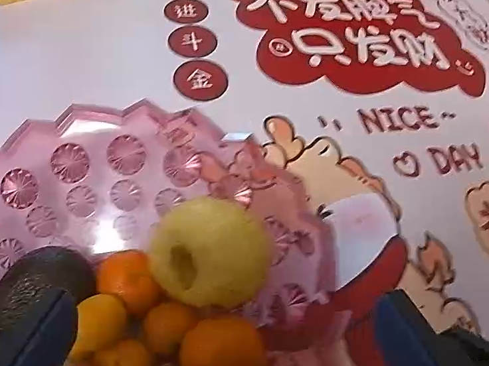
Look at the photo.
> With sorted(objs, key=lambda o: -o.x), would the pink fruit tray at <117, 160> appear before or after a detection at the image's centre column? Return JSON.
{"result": "after"}
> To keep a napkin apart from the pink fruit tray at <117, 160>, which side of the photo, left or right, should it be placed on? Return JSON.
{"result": "right"}
